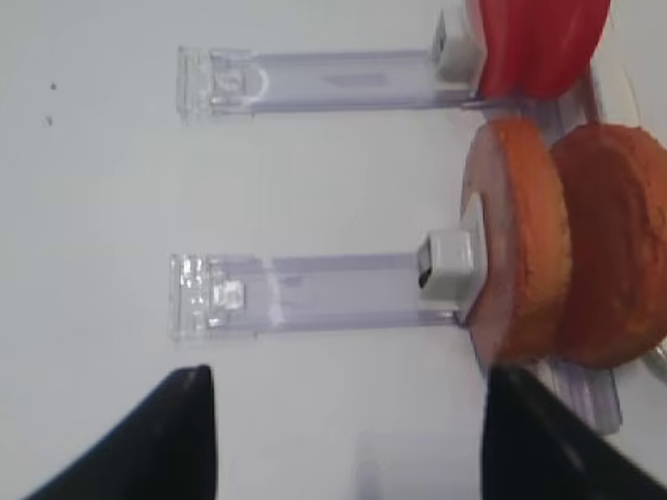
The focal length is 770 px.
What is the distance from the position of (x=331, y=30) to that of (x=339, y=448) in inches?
8.38

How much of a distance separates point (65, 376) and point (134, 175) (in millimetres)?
97

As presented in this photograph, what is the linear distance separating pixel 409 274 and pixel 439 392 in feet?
0.18

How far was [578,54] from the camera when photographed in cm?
32.1

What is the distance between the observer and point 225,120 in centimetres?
37.9

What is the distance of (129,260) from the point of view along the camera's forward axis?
349 millimetres

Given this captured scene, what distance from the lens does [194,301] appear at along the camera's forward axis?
13.48 inches

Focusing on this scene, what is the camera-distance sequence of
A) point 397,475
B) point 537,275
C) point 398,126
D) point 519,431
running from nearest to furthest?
point 519,431 < point 537,275 < point 397,475 < point 398,126

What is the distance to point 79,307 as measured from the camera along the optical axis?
0.34 meters

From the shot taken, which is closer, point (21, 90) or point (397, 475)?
point (397, 475)

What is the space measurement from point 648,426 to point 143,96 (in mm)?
278

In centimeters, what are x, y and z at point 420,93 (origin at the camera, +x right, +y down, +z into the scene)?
(4.4, -7.9, 38.7)

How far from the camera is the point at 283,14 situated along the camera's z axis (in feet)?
1.33

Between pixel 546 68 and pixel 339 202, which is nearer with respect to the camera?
pixel 546 68

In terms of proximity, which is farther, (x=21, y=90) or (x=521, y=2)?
(x=21, y=90)

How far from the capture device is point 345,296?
1.130ft

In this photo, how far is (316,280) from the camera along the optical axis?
1.139 feet

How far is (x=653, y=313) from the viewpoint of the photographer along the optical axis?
257 millimetres

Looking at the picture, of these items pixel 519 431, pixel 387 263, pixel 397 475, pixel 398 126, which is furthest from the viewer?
pixel 398 126

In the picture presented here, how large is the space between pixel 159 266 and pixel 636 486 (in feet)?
0.94

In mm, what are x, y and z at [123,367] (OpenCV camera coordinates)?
(-89, 49, 331)

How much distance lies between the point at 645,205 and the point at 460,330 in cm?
11.0

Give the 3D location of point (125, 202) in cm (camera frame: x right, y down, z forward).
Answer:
(-9.7, -2.2, 36.0)
